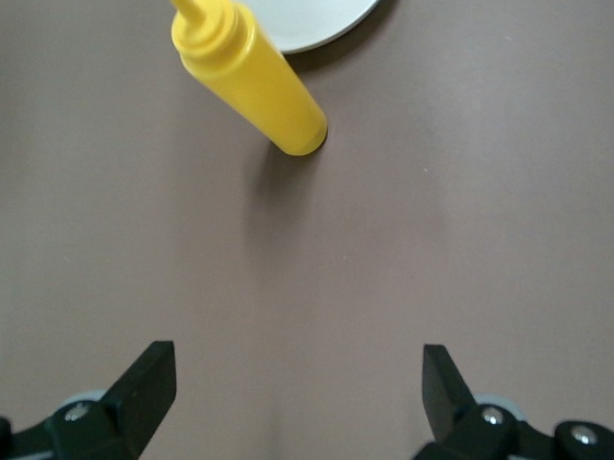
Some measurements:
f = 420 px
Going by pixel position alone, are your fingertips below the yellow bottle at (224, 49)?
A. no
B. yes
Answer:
B.
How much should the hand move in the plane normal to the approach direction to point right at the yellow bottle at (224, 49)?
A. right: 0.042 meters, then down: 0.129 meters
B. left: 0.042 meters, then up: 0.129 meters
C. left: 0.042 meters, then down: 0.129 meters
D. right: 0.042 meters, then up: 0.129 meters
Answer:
B.
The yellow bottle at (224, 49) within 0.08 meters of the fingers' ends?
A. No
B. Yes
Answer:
A.
